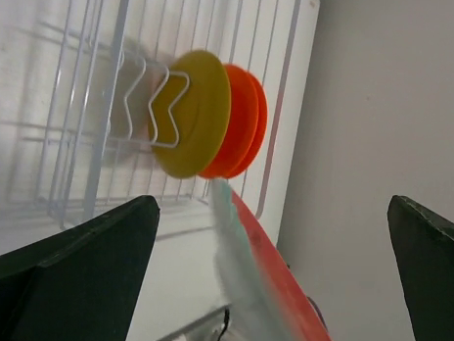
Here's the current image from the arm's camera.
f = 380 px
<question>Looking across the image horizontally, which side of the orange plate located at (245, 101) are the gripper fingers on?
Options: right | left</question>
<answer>right</answer>
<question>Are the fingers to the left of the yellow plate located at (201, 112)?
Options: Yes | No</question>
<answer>No</answer>
